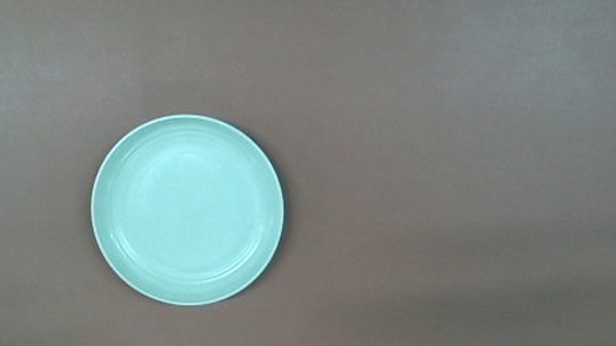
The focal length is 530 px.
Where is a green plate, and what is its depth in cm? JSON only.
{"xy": [186, 198], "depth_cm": 55.8}
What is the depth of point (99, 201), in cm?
54.3
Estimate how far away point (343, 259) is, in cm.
57.3
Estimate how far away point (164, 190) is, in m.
0.556
